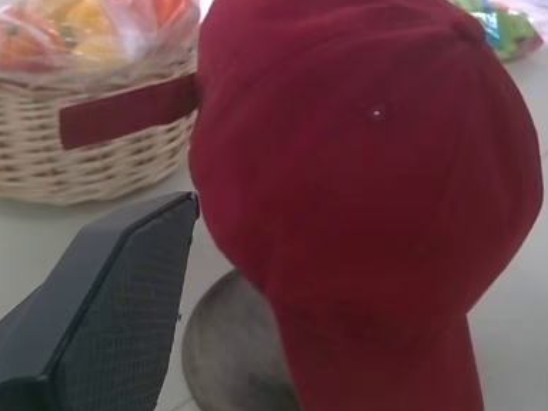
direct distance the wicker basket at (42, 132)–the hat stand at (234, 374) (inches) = 8.5
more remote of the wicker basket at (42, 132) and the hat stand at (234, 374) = wicker basket
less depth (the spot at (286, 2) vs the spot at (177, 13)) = spot at (286, 2)
